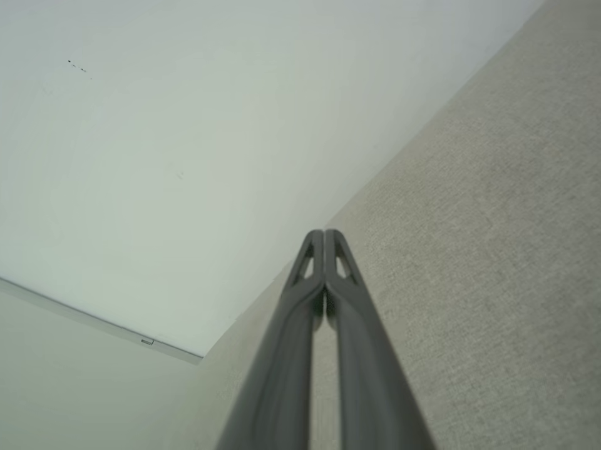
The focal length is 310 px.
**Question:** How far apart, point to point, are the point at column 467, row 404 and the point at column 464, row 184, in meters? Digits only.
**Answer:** 0.166

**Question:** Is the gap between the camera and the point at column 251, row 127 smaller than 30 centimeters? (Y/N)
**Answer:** N.

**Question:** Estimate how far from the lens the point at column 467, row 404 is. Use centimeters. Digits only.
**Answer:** 16.2

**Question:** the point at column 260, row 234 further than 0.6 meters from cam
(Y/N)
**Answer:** Y.

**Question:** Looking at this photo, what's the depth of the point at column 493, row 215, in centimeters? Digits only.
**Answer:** 20.7

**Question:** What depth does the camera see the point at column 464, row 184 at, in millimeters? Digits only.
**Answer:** 248

